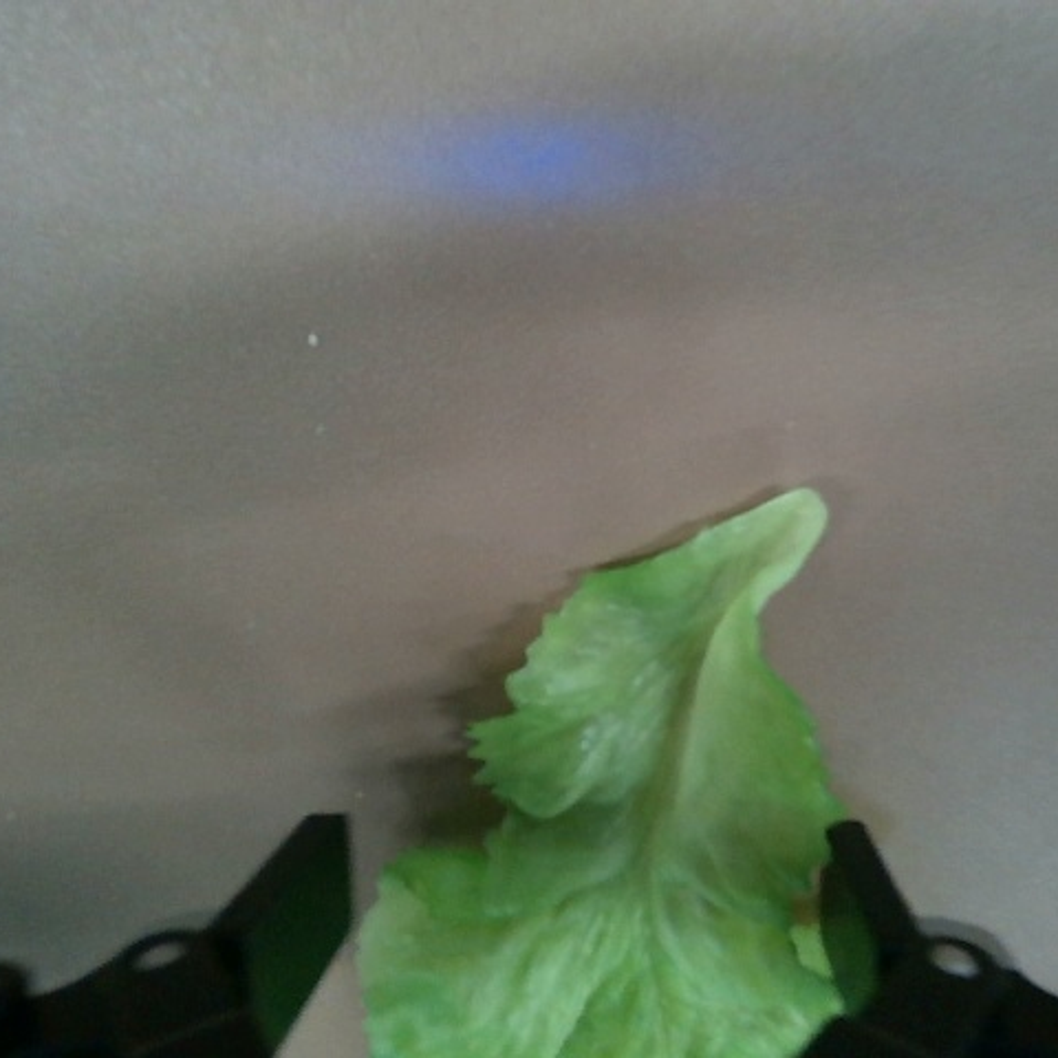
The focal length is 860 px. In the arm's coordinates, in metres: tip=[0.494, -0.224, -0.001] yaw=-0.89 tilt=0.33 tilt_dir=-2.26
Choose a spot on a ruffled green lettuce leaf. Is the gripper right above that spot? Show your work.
Ruffled green lettuce leaf: pixel (644, 836)
Where the gripper would land: (592, 843)
Offset right in the picture ≈ 0.010 m
Offset up in the picture ≈ 0.009 m
Picture right, in the arm's axes = (cos(yaw), sin(yaw)) = (cos(-0.89), sin(-0.89)) = (0.629, -0.777)
Picture up, in the arm's axes = (-sin(yaw), cos(yaw)) = (0.777, 0.629)
Move = offset right * picture right + offset up * picture up = 0.010 * (0.629, -0.777) + 0.009 * (0.777, 0.629) = (0.013, -0.002) m
Target = tip + move = (0.494, -0.224) + (0.013, -0.002) = (0.507, -0.226) m
Distance to move = sqrt(0.013^2 + (-0.002)^2) = 0.013 m
Lined up (within 0.02 m)? 0.013 < 0.02, so yes
